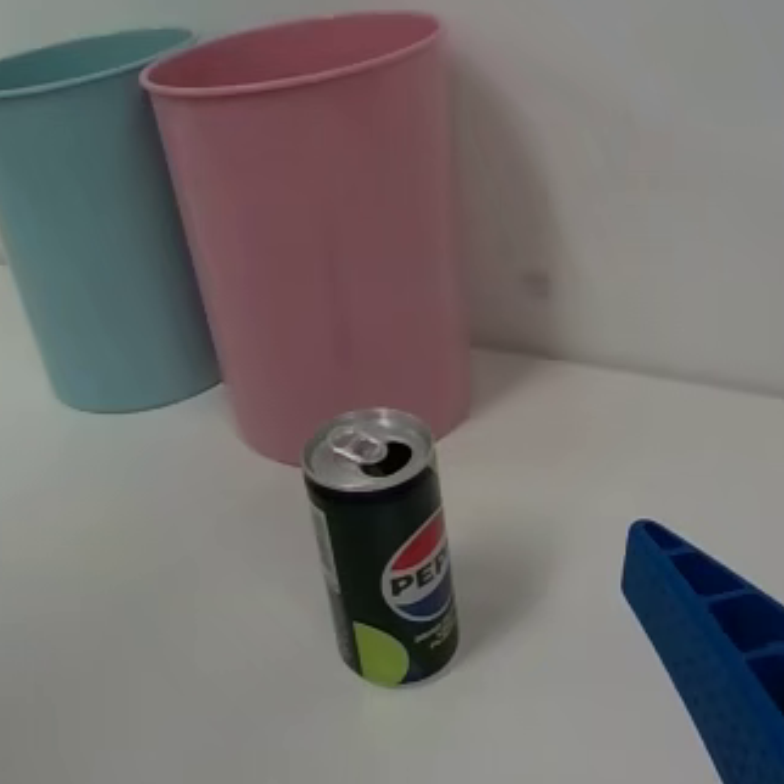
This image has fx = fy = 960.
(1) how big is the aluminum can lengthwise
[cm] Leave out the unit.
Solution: 11.4
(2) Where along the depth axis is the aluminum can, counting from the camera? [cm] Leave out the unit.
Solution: 36.1
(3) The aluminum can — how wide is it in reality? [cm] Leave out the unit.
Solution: 5.1
